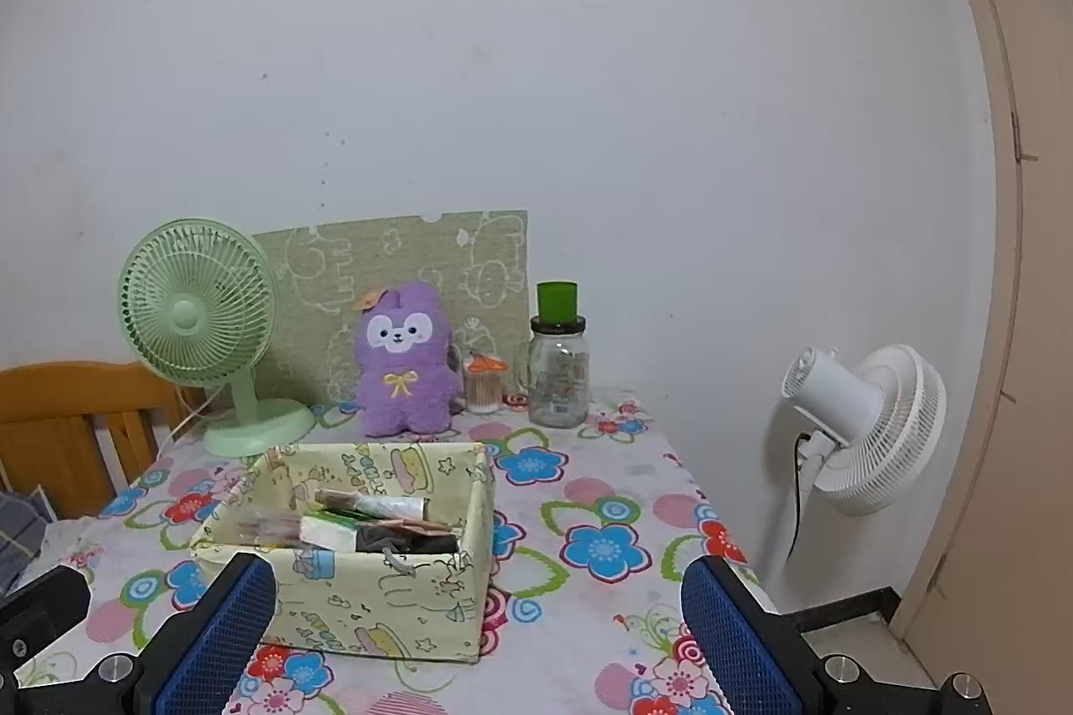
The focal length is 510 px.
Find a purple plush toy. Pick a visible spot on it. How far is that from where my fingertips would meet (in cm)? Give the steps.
Where the fingertips would meet: pixel (481, 556), depth ≈ 12.9 cm
Purple plush toy: pixel (399, 346), depth ≈ 67.4 cm
Forward = object depth − fingertip depth = 67.4 − 12.9 = 54.5 cm
Right of the fingertips ≈ -10.4 cm
Down from the fingertips ≈ -12.8 cm
Distance = √(forward² + right² + down²) = √(54.5² + (-10.4)² + (-12.8)²) = 56.9 cm
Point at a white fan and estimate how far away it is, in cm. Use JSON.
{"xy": [876, 418], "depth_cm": 59.8}
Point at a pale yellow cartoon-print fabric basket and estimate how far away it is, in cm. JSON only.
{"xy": [340, 602], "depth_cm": 30.5}
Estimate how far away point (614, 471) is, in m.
0.560
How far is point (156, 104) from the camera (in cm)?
61.0
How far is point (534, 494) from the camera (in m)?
0.528
